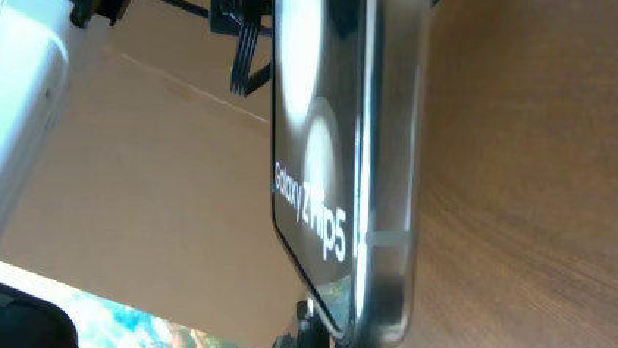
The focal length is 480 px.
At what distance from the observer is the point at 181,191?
0.838 m

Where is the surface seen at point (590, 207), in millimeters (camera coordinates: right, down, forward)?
(222, 27, 365)

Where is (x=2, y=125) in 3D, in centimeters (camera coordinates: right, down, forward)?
(-14.1, -2.2, 22.4)

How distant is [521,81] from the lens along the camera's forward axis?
51.9 centimetres

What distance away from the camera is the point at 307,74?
80 millimetres

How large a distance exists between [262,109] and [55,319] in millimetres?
576

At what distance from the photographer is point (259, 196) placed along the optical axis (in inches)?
34.01

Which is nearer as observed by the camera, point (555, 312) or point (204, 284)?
point (555, 312)

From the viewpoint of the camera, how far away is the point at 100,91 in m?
0.790

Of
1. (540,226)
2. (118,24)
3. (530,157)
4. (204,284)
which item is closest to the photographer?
(540,226)

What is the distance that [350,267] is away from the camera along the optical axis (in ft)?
0.186

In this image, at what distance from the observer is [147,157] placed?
82.0 cm

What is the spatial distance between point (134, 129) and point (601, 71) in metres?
0.677

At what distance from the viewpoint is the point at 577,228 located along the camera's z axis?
1.205ft

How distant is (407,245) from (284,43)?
62mm

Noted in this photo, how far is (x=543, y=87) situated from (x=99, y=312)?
263.0 centimetres

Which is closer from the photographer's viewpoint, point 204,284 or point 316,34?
point 316,34

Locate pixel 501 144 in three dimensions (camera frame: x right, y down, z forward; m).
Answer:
(0.208, -0.032, 0.509)

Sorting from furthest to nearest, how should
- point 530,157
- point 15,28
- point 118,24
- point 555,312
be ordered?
point 118,24
point 530,157
point 555,312
point 15,28

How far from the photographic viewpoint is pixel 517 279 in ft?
1.330

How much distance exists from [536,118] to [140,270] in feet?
2.251

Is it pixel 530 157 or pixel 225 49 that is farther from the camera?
pixel 225 49

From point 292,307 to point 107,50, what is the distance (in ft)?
1.826
